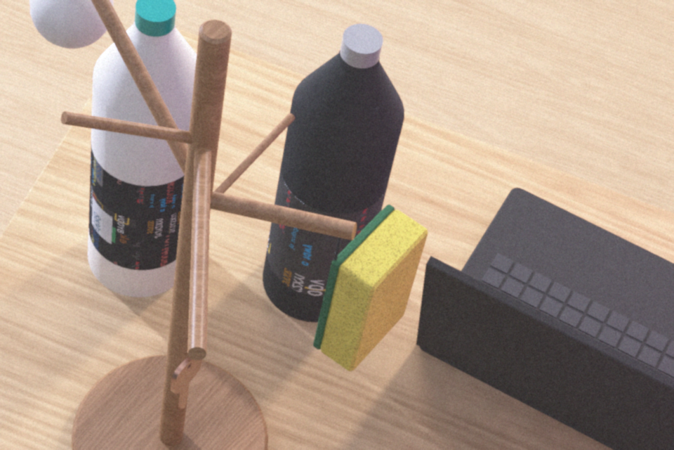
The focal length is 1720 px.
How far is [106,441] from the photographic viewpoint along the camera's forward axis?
137.3 cm

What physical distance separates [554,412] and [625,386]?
14.2cm

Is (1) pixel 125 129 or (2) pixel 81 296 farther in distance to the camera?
(2) pixel 81 296

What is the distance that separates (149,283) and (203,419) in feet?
0.449

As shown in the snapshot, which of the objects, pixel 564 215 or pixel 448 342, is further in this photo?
pixel 564 215

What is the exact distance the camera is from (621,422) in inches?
54.42

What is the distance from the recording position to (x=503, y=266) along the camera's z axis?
1533 millimetres

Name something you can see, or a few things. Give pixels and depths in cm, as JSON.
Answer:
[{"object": "key", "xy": [184, 378], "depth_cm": 97.2}]

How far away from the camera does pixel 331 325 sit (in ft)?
3.904

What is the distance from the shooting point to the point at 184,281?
119.8cm

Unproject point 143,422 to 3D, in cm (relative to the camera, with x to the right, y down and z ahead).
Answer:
(-15.6, 16.0, 138.8)

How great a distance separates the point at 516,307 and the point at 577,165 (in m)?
1.450

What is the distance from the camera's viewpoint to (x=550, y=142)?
273.3 centimetres

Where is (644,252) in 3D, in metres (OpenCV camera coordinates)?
(0.280, 0.025, 1.565)

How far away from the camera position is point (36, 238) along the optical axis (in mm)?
1500

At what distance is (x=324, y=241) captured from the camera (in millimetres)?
1392

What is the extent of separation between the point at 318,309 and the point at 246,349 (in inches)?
2.75

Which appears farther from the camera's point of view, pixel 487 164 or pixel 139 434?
pixel 487 164
